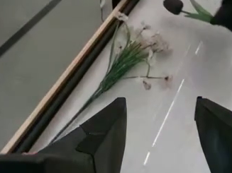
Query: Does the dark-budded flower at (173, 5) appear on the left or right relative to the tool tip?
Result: Right
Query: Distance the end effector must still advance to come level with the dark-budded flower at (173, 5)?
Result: 43.4 cm
